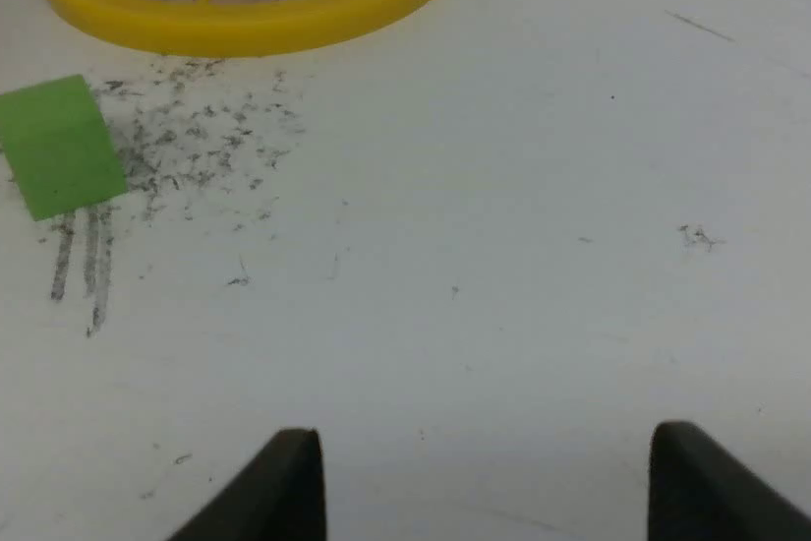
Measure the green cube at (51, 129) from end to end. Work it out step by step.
True size ~ 4.1 cm
Edge pixels: (36, 85), (80, 207)
Apparent size = sqrt((80 - 36)**2 + (207 - 85)**2) = 130 px
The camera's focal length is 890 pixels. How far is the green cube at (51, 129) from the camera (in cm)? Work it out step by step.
Depth = focal length * true size / apparent size = 890 * 4.1 / 130 = 28.1 cm
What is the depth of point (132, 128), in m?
0.333
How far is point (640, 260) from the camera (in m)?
0.277
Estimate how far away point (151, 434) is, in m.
0.237
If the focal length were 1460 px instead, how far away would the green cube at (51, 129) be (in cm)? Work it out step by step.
Depth = focal length * true size / apparent size = 1460 * 4.1 / 130 = 46.0 cm
